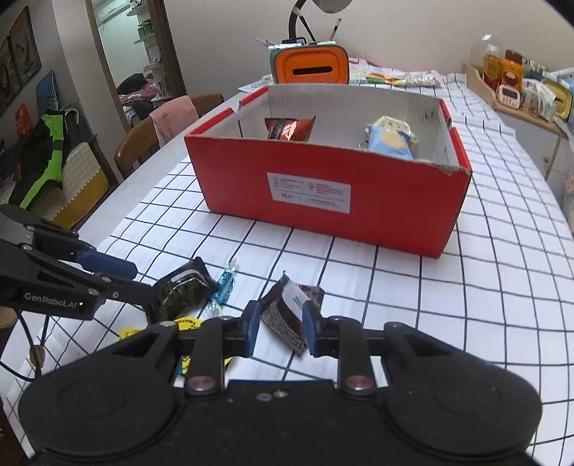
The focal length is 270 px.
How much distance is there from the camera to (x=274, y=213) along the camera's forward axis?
0.290 meters

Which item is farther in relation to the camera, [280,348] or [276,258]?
[276,258]

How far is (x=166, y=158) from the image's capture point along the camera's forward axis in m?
0.488

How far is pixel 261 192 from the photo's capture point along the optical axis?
0.891 ft

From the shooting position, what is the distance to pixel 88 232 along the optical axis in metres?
0.358

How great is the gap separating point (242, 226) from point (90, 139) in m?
1.924

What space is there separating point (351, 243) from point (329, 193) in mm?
64

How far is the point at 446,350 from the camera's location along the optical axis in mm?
67

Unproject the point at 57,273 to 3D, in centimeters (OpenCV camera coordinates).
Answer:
(-13.0, 1.7, 11.3)

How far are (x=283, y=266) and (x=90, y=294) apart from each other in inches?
7.04

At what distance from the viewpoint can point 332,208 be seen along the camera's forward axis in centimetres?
24.9

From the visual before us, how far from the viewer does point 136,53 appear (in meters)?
2.426

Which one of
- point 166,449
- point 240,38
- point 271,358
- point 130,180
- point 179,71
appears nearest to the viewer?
point 166,449

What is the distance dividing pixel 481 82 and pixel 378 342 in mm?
922

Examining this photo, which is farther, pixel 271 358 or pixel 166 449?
pixel 271 358

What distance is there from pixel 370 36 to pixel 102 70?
193.1cm

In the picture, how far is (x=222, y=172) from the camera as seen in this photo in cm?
27.2

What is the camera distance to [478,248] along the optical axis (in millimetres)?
240

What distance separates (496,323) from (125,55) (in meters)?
4.200

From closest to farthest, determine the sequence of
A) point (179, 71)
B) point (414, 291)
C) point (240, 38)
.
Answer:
point (414, 291) < point (240, 38) < point (179, 71)

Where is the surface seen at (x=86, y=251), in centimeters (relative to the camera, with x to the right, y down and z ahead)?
(-16.8, 0.6, 18.5)

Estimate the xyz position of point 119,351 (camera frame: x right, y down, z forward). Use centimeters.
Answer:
(-4.9, 3.2, 6.5)

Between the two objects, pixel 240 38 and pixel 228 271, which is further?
pixel 240 38
